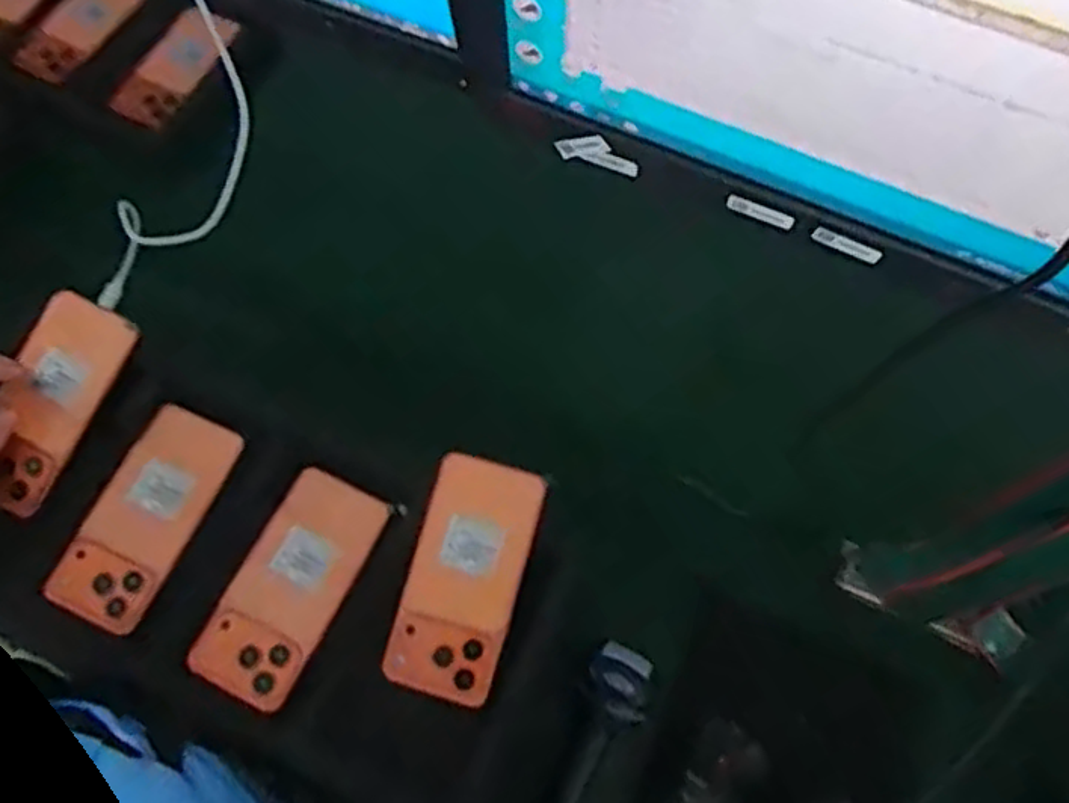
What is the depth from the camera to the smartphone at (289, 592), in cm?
62.2
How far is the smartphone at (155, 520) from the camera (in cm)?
64.0
